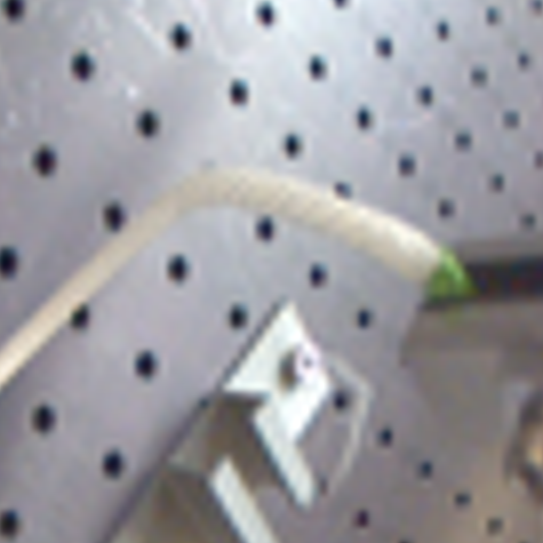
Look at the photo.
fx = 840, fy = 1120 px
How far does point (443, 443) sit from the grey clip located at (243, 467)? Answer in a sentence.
It's about 10.1 cm.
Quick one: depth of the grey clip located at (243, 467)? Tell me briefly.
25.6 cm.
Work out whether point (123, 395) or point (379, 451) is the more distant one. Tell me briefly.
Farther: point (379, 451)
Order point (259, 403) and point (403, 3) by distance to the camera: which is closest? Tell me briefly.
Point (259, 403).
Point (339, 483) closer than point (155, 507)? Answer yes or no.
no
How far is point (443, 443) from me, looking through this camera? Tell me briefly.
Estimated at 32.3 cm.
